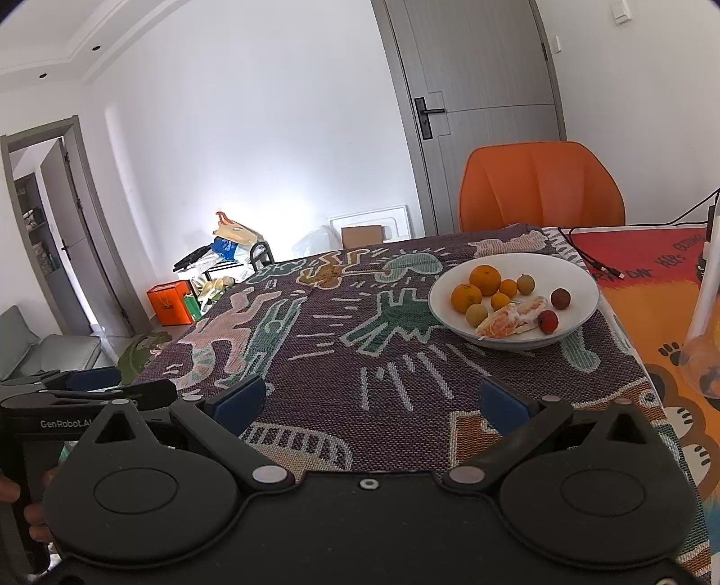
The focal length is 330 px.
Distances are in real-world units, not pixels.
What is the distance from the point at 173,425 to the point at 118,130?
3.014m

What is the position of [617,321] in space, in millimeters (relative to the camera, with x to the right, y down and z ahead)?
(289, 28, 314)

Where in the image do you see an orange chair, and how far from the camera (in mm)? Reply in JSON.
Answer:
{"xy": [542, 185], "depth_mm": 818}

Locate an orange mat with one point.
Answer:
(666, 306)

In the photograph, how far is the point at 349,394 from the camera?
337 millimetres

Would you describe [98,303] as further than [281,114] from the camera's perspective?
Yes

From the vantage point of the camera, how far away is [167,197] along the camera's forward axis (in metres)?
2.116

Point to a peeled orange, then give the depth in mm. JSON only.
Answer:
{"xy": [511, 321], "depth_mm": 315}

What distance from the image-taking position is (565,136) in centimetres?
145.9

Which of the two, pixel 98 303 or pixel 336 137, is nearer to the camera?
pixel 336 137

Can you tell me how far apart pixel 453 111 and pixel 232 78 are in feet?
4.420

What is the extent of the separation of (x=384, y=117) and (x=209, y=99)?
1162mm

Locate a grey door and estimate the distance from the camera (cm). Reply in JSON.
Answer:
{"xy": [486, 90], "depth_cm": 146.0}

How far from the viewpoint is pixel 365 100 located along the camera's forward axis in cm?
161.4

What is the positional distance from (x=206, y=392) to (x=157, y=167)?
7.824 feet

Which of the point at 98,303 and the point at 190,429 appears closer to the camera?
the point at 190,429

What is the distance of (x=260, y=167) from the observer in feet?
6.263

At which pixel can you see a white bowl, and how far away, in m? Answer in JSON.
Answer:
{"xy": [585, 288], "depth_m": 0.343}

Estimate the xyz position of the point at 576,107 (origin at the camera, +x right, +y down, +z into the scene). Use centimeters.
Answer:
(100.8, -92.1, 121.2)

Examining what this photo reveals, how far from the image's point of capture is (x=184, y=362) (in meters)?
0.470

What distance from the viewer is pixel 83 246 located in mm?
2130

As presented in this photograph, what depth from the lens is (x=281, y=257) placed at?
7.167ft

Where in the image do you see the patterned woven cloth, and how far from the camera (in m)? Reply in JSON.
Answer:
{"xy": [405, 374], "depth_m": 0.346}
